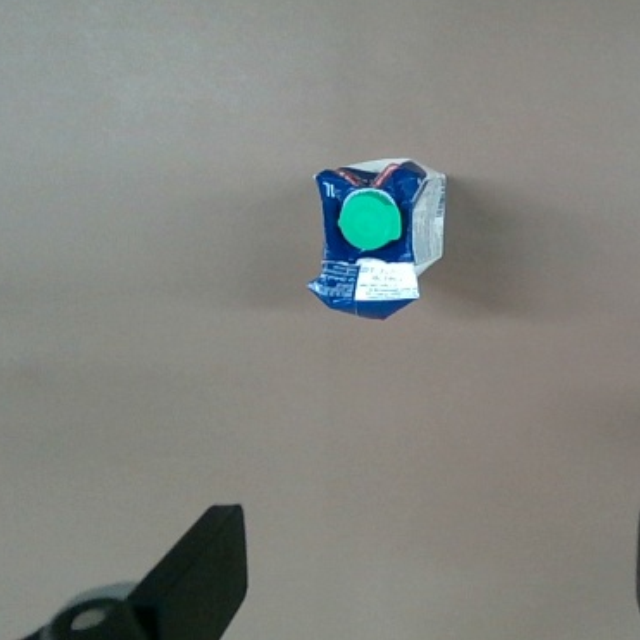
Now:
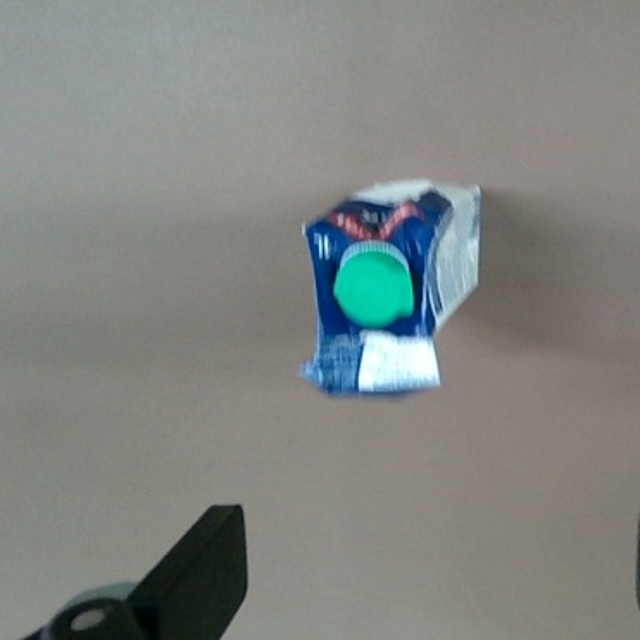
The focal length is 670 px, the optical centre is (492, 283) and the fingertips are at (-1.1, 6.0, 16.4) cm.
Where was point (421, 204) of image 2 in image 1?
[405, 166]
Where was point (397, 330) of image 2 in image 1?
[387, 258]
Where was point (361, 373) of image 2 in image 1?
[357, 288]
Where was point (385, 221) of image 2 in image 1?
[376, 177]
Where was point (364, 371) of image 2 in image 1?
[360, 287]
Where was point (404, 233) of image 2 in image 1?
[393, 182]
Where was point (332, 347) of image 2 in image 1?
[334, 268]
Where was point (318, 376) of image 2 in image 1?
[322, 291]
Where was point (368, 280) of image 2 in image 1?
[366, 213]
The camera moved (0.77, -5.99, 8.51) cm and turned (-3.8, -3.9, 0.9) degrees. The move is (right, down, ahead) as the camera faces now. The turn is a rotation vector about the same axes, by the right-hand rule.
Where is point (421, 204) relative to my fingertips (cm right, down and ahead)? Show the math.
Same point in image 1: (405, 166)
Lens distortion: small
With the camera's turn undone = (405, 166) rotated by (3.8, 3.9, -0.9) degrees = (448, 122)
Parallax in y = 122 - 204 = -82 px
Pixels from centre = 122 - 283 = -161 px
Depth = (focal length * move down - pixels from centre * move ahead) / parallax = (670 * (-5.99) - (-161) * 8.51) / (-82) = (-4013.3 - (-1370.11)) / (-82) = -2643.19 / (-82) = 32.2 cm
Right of the camera = (x - centre x) * depth / focal length = (421 - 492) * 32.2 / 670 = -3.4 cm
Down from the camera = (y - centre y) * depth / focal length = (204 - 283) * 32.2 / 670 = -3.8 cm
Offset = (right, down, depth) - fingertips = (-3.4, -3.8, 32.2) - (-1.1, 6.0, 16.4) = (-2.3, -9.8, 15.8) cm
Would closing now pinch that exact spot? no
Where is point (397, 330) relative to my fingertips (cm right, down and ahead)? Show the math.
Same point in image 1: (387, 258)
Lens distortion: small
With the camera's turn undone = (387, 258) rotated by (3.8, 3.9, -0.9) degrees = (432, 215)
Parallax in y = 215 - 330 = -115 px
Pixels from centre = 215 - 283 = -68 px
Depth = (focal length * move down - pixels from centre * move ahead) / parallax = (670 * (-5.99) - (-68) * 8.51) / (-115) = (-4013.3 - (-578.68)) / (-115) = -3434.62 / (-115) = 29.9 cm
Right of the camera = (x - centre x) * depth / focal length = (397 - 492) * 29.9 / 670 = -4.2 cm
Down from the camera = (y - centre y) * depth / focal length = (330 - 283) * 29.9 / 670 = 2.1 cm
Offset = (right, down, depth) - fingertips = (-4.2, 2.1, 29.9) - (-1.1, 6.0, 16.4) = (-3.1, -3.9, 13.5) cm
Would closing now pinch that exact spot? no
